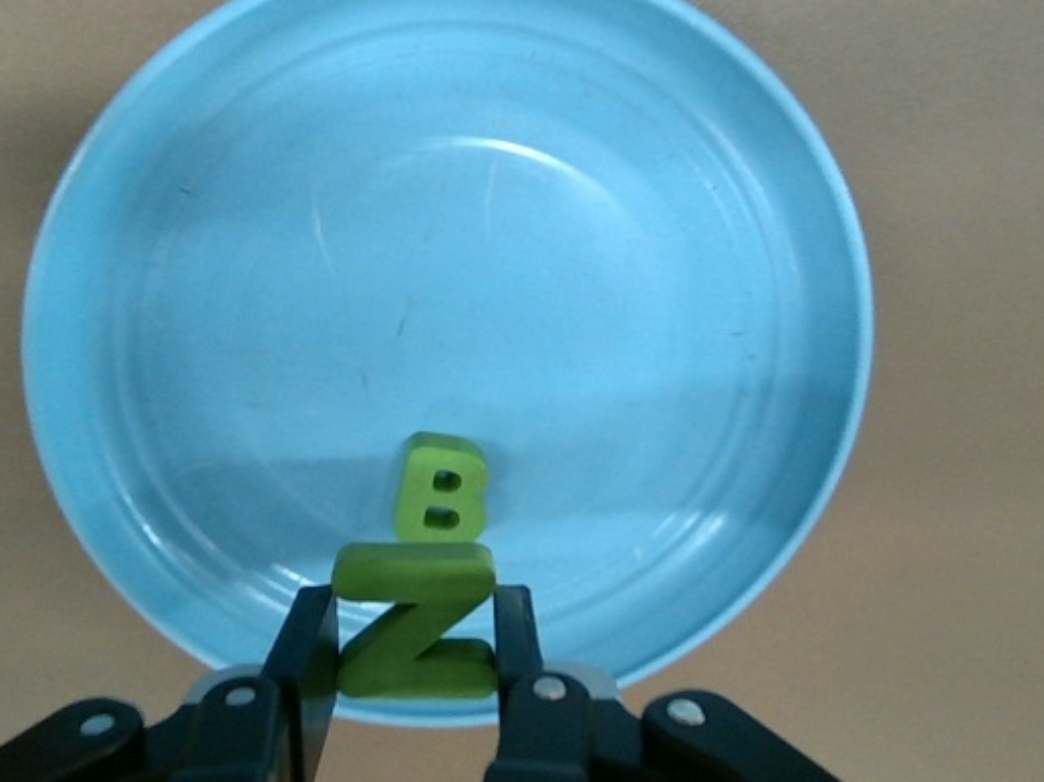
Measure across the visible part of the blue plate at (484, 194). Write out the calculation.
Physical size ≈ 18.9 cm
Opposite edges: (30, 289), (871, 327)
Size in the image = sqrt((871 - 30)^2 + (327 - 289)^2) = 842 px
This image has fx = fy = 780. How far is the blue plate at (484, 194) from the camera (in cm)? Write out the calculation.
Distance from the camera = focal length * physical size / size in the image = 780 * 18.9 / 842 = 17.5 cm
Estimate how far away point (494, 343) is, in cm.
20.0
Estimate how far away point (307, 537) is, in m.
0.212
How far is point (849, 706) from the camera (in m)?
0.261
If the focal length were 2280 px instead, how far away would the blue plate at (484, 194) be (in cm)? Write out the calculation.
Distance from the camera = focal length * physical size / size in the image = 2280 * 18.9 / 842 = 51.2 cm
